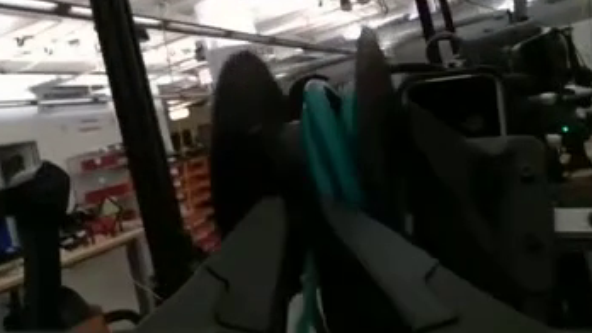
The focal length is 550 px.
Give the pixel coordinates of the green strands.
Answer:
[307,299]

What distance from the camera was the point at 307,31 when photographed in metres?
5.10

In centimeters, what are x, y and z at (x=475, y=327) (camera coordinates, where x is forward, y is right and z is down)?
(6.2, 1.9, 1.7)

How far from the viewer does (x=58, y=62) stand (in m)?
4.98

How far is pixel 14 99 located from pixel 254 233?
573.9cm

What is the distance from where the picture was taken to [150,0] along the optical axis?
452.7cm

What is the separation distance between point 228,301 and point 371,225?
3.2 centimetres

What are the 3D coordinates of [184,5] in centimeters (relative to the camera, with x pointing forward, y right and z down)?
(486.5, -102.1, -146.8)

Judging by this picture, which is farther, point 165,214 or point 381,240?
point 165,214

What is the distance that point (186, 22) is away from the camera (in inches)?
194.74

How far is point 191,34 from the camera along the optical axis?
5091 mm

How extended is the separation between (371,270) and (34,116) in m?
5.84

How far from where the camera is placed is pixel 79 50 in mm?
4954

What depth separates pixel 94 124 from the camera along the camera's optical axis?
5382 millimetres

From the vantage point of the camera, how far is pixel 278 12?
16.306 feet

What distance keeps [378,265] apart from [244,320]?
2.3 cm
